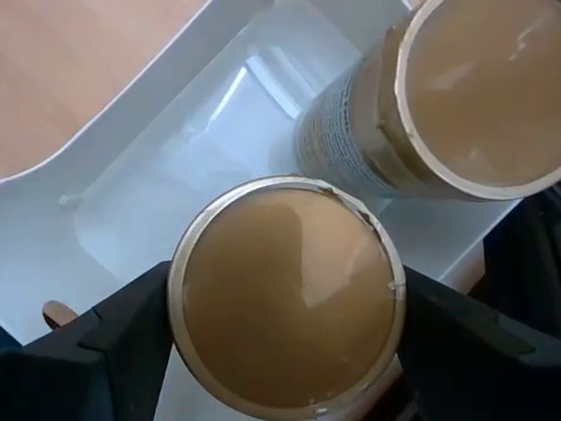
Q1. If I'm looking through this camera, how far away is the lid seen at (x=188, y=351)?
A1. around 0.083 m

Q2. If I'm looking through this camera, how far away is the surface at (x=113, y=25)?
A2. around 0.193 m

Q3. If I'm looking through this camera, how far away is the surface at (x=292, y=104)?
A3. around 0.207 m

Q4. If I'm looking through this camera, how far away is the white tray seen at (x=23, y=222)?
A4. around 0.162 m

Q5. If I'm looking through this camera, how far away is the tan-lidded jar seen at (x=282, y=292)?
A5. around 0.088 m

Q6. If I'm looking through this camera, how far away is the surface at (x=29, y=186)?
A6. around 0.150 m

